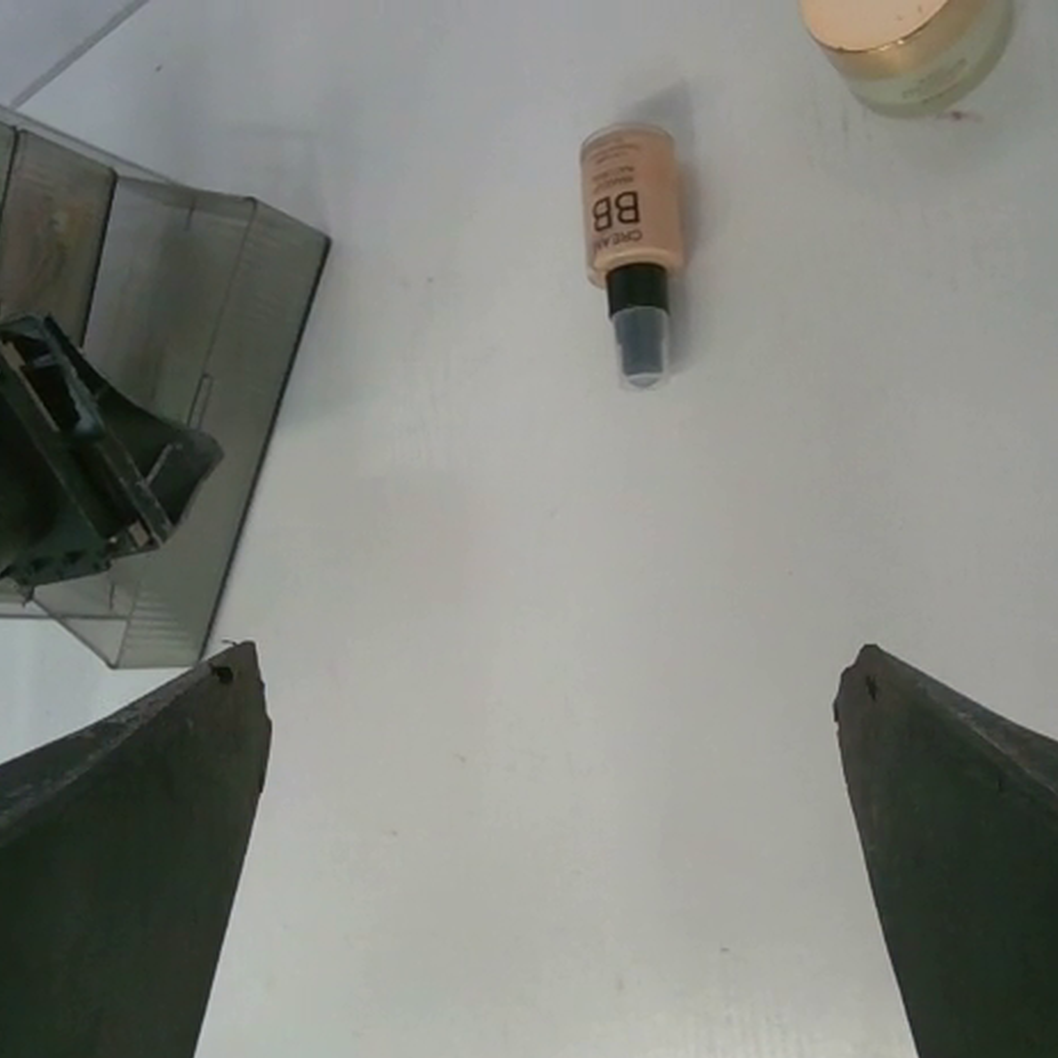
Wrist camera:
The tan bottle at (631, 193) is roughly 3cm across.
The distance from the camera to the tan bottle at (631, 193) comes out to 36cm.
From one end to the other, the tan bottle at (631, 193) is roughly 10cm.
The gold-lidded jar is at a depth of 30cm.
